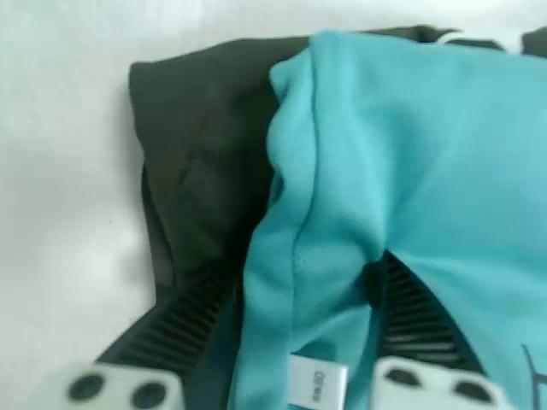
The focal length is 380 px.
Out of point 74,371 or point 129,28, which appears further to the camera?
point 129,28

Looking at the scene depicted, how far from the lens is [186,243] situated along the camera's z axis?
126 mm

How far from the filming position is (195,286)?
0.108 m

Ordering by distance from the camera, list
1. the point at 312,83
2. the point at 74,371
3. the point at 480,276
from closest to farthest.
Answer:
the point at 74,371, the point at 312,83, the point at 480,276

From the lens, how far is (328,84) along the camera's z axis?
109 mm

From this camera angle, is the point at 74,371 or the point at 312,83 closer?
the point at 74,371

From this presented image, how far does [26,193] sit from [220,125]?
0.072 m

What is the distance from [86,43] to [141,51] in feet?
0.055

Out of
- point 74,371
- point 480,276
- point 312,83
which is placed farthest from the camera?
point 480,276

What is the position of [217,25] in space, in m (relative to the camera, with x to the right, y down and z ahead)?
(-0.020, -0.056, 0.120)

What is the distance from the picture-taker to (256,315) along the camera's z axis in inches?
4.50

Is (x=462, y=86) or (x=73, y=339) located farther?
(x=73, y=339)

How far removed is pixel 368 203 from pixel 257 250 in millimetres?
36

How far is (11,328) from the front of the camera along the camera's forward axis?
0.146 meters

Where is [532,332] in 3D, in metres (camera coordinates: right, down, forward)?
(0.088, 0.045, 0.135)

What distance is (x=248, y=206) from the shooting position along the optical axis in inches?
4.94

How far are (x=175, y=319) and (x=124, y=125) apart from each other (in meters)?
0.068

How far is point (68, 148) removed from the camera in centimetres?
12.8

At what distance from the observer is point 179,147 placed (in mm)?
120

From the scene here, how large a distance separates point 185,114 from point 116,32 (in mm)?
34

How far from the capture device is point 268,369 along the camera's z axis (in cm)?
11.5

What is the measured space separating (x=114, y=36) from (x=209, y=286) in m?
0.082

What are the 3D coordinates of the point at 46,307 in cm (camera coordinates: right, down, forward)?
(-8.8, 3.8, 14.4)
